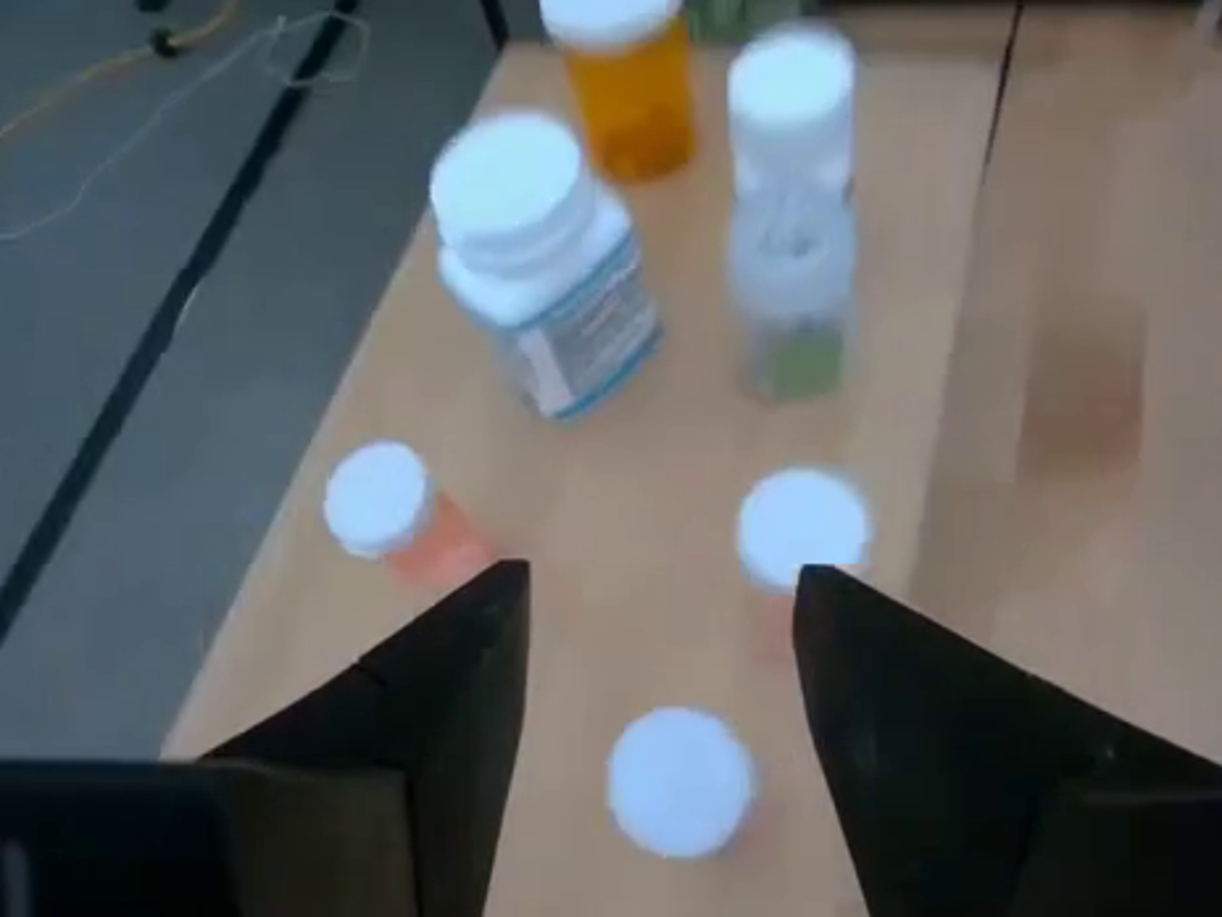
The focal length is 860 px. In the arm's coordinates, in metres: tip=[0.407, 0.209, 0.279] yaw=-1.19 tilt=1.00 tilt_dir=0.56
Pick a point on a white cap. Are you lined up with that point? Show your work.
White cap: at (678, 768)
Where the gripper would land if lowered vertically: (774, 825)
Error right in the image ≈ -0.017 m
Error up in the image ≈ 0.006 m
Image right, in the arm's axes = (cos(yaw), sin(yaw)) = (cos(-1.19), sin(-1.19)) = (0.372, -0.928)
Image up, in the arm's axes = (-sin(yaw), cos(yaw)) = (0.928, 0.372)
Move = error right × image right + error up × image up = -0.017 × (0.372, -0.928) + 0.006 × (0.928, 0.372) = (-0.001, 0.018) m
Target = tip + move = (0.407, 0.209) + (-0.001, 0.018) = (0.406, 0.227) m
Distance to move = √((-0.001)² + 0.018²) = 0.018 m
Lined up (within 0.02 m)? 0.018 < 0.02, so yes
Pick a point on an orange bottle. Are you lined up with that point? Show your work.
Orange bottle: at (614, 22)
Where the gripper would land if lowered vertically: (774, 825)
Error right in the image ≈ -0.012 m
Error up in the image ≈ 0.218 m
Image right, in the arm's axes = (cos(yaw), sin(yaw)) = (cos(-1.19), sin(-1.19)) = (0.372, -0.928)
Image up, in the arm's axes = (-sin(yaw), cos(yaw)) = (0.928, 0.372)
Move = error right × image right + error up × image up = -0.012 × (0.372, -0.928) + 0.218 × (0.928, 0.372) = (0.198, 0.092) m
Target = tip + move = (0.407, 0.209) + (0.198, 0.092) = (0.605, 0.301) m
Distance to move = √(0.198² + 0.092²) = 0.218 m
Lined up (within 0.02 m)? 0.218 ≥ 0.02, so no
